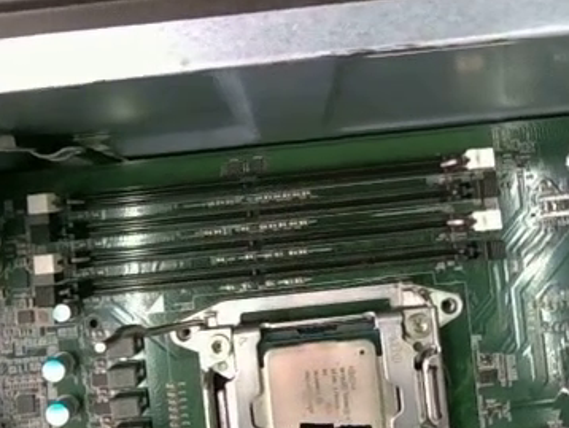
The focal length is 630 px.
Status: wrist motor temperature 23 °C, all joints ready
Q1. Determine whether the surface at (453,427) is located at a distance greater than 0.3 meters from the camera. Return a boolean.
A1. false

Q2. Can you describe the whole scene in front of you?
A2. I'm looking at a green circuit board inside a metal case, with a grey case wall along the top. A row of long, dark memory slots with black and white end clips runs across the board. Below them is a processor in a metal socket frame, with small electronic components around it.

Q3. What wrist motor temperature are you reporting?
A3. 23 °C

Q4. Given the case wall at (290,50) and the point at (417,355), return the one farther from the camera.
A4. the point at (417,355)

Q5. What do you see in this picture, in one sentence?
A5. It shows a computer motherboard inside a metal case, with a processor in its socket below several memory slots.

